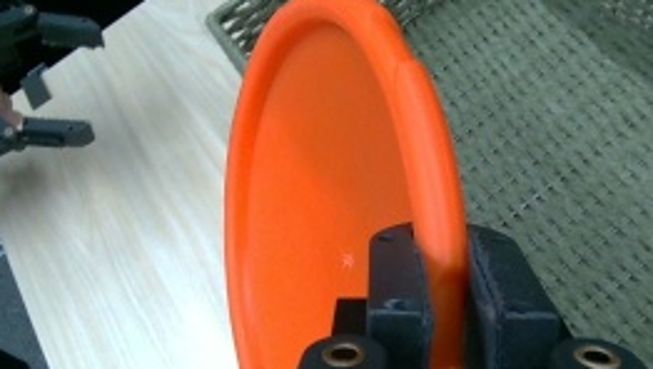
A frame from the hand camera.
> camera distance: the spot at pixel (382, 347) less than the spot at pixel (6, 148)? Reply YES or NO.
YES
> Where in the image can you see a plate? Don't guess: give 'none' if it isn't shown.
(322, 178)
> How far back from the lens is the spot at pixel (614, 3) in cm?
39.4 centimeters
